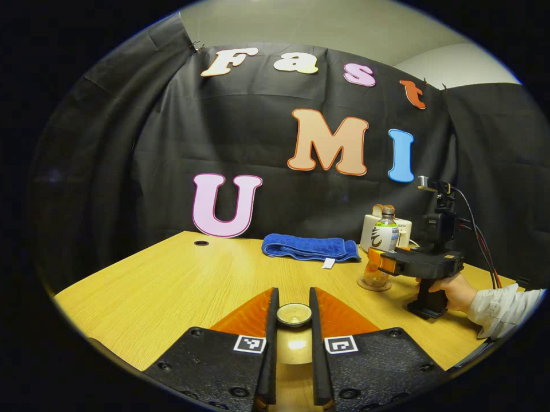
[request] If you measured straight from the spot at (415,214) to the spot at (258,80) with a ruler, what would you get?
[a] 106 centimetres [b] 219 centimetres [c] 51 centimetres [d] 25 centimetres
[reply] [a] 106 centimetres
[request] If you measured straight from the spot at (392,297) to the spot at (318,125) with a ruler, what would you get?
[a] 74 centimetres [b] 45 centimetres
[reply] [a] 74 centimetres
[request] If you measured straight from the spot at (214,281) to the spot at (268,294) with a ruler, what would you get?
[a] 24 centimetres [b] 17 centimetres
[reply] [a] 24 centimetres
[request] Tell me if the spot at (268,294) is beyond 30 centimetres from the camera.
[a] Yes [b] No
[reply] [b] No
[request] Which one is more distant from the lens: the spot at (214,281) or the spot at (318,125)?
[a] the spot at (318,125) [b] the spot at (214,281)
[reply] [a] the spot at (318,125)
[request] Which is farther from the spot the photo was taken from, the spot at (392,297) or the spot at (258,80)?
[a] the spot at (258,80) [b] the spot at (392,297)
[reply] [a] the spot at (258,80)
